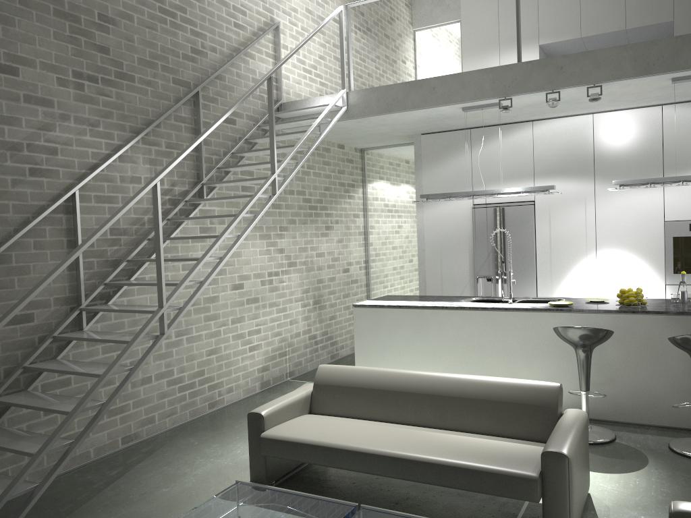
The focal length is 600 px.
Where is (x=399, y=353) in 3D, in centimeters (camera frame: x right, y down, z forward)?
(55, 96, 608)

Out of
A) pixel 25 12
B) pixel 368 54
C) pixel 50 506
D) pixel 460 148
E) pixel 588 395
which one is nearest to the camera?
pixel 50 506

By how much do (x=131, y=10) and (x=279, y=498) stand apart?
420cm

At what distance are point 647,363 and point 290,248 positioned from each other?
4035 mm

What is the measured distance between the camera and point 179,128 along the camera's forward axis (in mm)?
5644

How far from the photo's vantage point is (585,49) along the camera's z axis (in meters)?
9.44

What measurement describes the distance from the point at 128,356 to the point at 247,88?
10.4 feet

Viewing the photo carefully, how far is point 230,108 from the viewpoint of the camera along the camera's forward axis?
490 cm

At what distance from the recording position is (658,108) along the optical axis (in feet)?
21.4

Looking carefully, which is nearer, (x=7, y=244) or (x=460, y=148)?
(x=7, y=244)

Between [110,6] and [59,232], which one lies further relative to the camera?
[110,6]

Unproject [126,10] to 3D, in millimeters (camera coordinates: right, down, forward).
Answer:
(-1870, -2123, 5109)

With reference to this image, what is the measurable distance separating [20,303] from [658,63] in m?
5.26

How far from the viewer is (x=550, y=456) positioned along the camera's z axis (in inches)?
124

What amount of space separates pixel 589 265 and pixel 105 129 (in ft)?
17.5

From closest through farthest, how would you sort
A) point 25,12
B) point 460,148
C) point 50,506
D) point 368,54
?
point 50,506, point 25,12, point 460,148, point 368,54

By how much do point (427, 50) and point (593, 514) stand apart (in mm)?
9033

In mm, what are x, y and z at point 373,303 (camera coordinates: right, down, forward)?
(296, 466, 6316)

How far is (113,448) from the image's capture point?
4.92 meters

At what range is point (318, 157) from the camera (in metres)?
7.89

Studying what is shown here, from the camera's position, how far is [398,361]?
609 cm

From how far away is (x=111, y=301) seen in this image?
4840mm

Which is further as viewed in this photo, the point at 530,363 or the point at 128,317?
the point at 530,363
